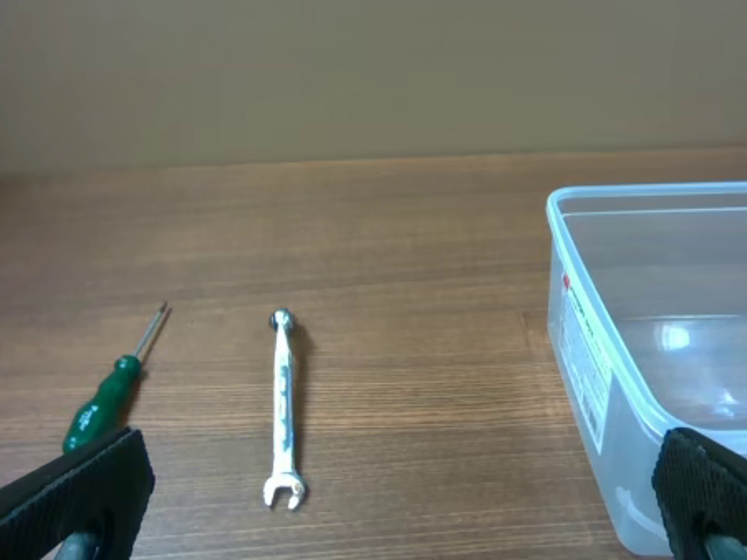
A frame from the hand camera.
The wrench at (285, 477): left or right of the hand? left
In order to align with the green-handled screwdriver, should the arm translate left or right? left
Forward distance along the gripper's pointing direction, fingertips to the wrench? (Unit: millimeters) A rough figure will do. 124 millimeters
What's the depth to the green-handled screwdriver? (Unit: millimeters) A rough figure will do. 293 millimeters
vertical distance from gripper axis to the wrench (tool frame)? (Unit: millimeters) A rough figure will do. down by 143 millimeters
